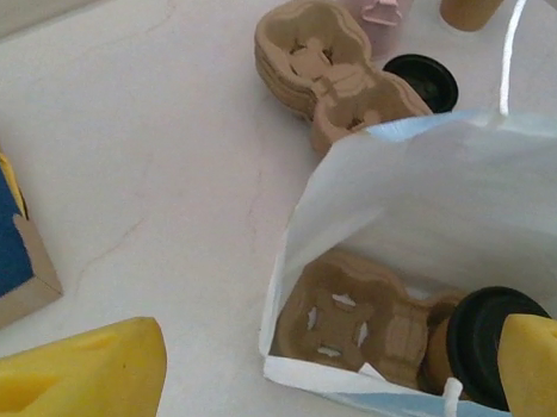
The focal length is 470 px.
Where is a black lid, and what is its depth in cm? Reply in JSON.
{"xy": [475, 324], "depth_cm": 32.1}
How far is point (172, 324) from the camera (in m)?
0.41
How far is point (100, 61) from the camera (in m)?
0.53
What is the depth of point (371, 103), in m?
0.48
